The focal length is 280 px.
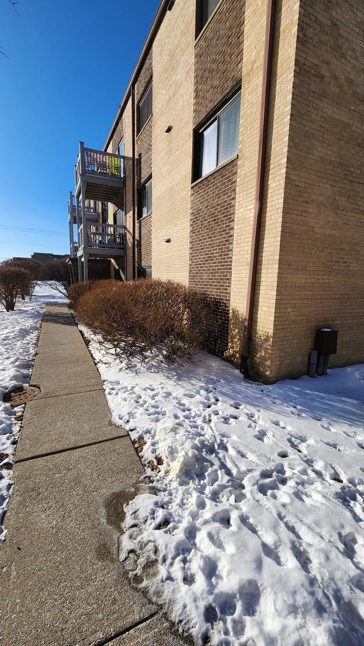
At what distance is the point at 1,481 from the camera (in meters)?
2.34

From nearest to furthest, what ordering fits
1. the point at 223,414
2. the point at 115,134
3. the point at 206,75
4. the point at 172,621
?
the point at 172,621 → the point at 223,414 → the point at 206,75 → the point at 115,134

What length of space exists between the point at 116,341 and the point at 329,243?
4191 millimetres

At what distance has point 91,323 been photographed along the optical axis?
6367 mm

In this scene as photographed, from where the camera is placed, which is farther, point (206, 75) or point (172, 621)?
point (206, 75)

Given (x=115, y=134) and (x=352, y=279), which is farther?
(x=115, y=134)

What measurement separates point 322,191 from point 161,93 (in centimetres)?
796

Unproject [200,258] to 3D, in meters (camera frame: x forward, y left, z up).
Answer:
(6.83, -0.45, 1.59)

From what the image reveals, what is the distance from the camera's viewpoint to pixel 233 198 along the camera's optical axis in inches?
215

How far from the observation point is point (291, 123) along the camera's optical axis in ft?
13.4

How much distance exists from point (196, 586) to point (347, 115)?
20.8ft

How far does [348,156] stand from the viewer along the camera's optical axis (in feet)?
15.5

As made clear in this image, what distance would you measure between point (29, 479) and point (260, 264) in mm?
4210

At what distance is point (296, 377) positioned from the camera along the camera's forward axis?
4.94 m

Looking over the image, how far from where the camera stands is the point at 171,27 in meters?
8.52

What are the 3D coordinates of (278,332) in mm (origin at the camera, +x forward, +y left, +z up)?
(4535, -1563, -161)

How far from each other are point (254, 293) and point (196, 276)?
2448mm

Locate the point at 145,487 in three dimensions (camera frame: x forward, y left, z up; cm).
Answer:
(232, 30, -137)

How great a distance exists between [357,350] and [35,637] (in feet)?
20.7

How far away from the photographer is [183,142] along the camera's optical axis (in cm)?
777

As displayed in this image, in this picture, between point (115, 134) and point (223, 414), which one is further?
point (115, 134)

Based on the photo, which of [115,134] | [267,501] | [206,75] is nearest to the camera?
[267,501]

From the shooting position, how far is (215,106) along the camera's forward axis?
617 centimetres
